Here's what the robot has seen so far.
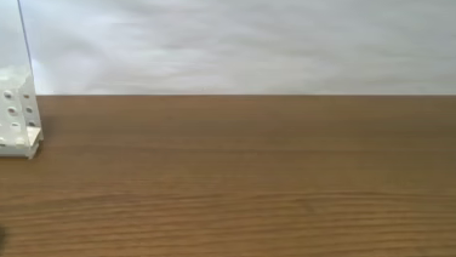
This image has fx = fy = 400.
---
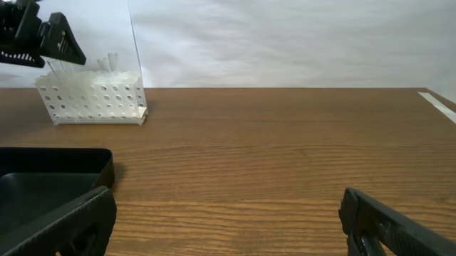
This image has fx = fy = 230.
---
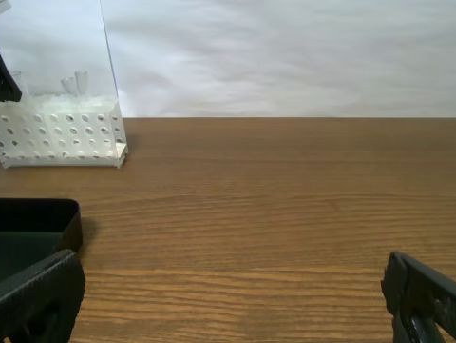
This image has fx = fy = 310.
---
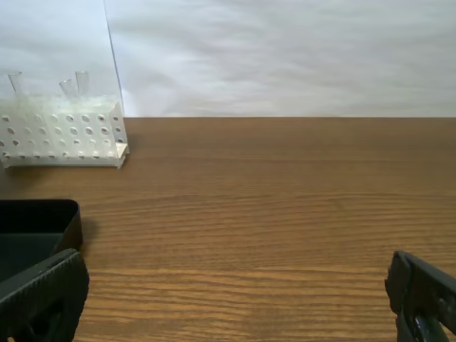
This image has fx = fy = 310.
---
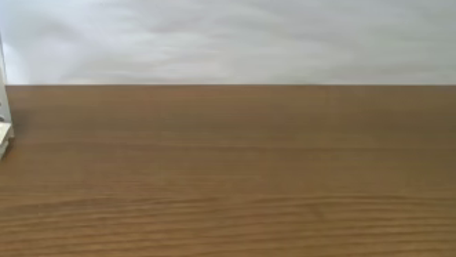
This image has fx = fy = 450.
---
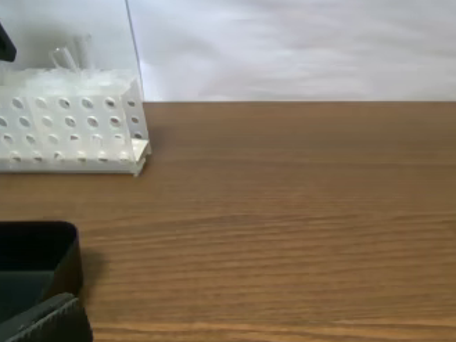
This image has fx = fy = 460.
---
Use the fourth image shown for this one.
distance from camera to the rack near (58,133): 45.1 cm
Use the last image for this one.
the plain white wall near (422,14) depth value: 54.0 cm
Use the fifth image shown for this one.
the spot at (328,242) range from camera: 37.3 cm
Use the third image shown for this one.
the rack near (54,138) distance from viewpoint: 45.4 cm
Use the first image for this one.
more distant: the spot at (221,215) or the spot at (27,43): the spot at (27,43)
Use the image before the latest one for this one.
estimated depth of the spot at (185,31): 60.3 cm
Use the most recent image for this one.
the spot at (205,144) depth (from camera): 53.8 cm
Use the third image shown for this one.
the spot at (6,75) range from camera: 39.3 cm
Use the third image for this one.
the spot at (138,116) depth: 63.3 cm
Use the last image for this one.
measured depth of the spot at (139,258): 38.1 cm
